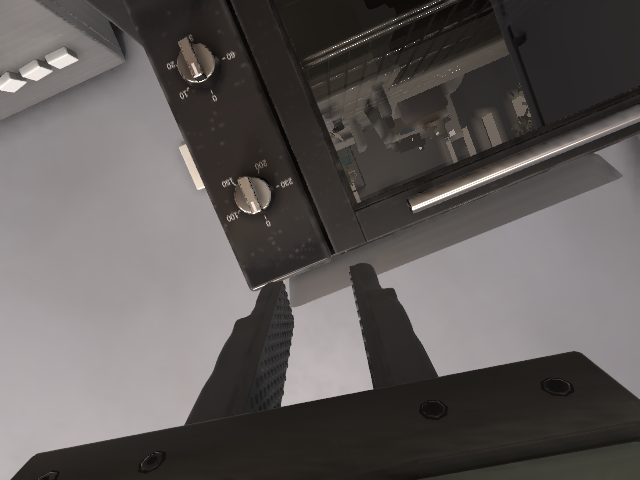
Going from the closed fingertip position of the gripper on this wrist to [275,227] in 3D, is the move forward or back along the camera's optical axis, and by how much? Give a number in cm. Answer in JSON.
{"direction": "forward", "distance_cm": 12.5}

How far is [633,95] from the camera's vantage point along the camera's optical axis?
290 mm

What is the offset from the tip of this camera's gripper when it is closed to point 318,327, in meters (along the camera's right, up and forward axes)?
(-0.003, -0.136, 0.505)

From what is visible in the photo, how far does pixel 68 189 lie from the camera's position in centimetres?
67.9

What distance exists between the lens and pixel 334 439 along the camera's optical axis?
2.42 inches

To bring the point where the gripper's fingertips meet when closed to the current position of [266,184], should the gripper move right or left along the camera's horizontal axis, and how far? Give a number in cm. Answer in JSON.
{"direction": "left", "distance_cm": 4.3}

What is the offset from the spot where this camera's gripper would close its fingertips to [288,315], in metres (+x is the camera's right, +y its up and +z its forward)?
(-0.015, -0.008, -0.010)

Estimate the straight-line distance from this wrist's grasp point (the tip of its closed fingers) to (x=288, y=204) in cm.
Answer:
13.8

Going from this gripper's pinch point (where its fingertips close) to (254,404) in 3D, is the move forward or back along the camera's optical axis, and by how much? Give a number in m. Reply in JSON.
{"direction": "back", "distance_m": 0.086}

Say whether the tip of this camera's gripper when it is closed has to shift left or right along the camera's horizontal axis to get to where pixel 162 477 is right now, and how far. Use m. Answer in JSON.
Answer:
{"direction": "left", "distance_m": 0.027}

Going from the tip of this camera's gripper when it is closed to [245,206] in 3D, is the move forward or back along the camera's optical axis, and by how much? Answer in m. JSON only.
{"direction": "forward", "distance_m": 0.110}

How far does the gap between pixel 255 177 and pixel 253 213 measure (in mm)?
30

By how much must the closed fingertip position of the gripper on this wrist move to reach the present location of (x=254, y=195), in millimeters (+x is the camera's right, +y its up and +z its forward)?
(-51, 61, 99)

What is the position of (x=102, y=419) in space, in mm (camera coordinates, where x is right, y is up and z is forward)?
(-427, -352, 724)

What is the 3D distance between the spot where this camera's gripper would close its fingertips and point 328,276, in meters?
0.15

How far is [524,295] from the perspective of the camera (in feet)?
2.19

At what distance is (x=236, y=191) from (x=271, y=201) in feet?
0.09

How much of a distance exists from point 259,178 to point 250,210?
2.8 centimetres

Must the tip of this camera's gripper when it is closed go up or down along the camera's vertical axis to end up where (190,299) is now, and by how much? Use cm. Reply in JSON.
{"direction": "down", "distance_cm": 8.4}

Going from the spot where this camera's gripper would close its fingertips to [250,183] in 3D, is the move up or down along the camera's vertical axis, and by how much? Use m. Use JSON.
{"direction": "up", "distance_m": 0.071}
